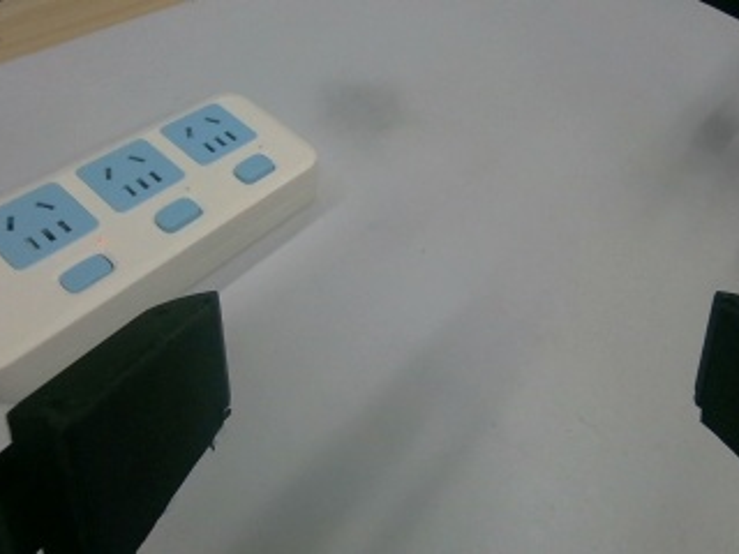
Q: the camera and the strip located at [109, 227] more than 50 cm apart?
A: no
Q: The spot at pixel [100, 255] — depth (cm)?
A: 21.0 cm
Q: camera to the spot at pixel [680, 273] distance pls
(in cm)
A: 27.5 cm
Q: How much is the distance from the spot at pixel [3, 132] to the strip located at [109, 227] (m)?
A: 0.119 m
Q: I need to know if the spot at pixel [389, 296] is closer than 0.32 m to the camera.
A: yes
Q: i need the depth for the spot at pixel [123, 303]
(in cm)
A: 20.7 cm
